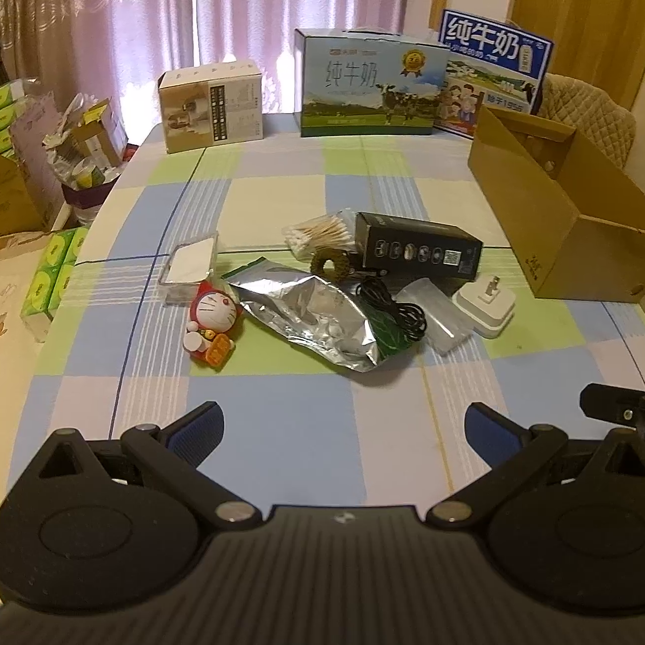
Would moving the white plug rightward in the camera view bring it horizontally closer to the foil pouch? Return JSON.
Answer: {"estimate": "no"}
After flipping this image so top swaps with bottom, is the cardboard box at (585, 236) on the right or left? Return JSON.
Answer: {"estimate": "right"}
To pass between the white plug and the foil pouch without going around either, which side of the foil pouch should the fingers skim past, right or left? Return JSON.
Answer: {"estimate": "right"}
Would the centre of the photo get closer to the cardboard box at (585, 236) if the cardboard box at (585, 236) were nudged slightly leftward? Return JSON.
Answer: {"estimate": "yes"}
